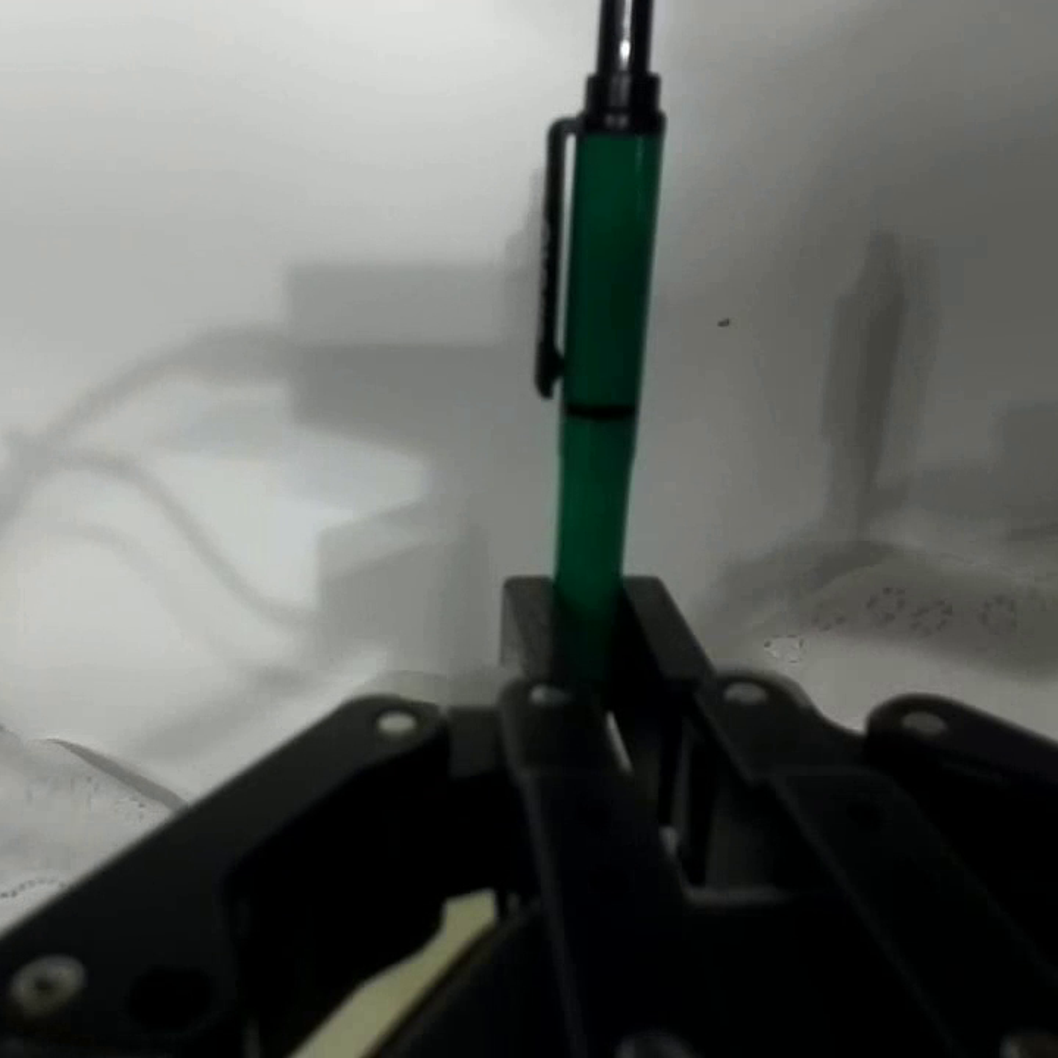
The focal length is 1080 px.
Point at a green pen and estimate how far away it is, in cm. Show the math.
Pixel: (594, 369)
Edge pixels: (539, 337), (643, 345)
Apparent size = √((643 − 539)² + (345 − 337)²) = 104 px
Real size ≈ 1.4 cm
Distance from the camera = focal length × real size / apparent size = 1080 × 1.4 / 104 = 14.5 cm
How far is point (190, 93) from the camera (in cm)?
28.3
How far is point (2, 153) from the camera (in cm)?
29.2
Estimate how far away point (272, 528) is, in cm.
32.9
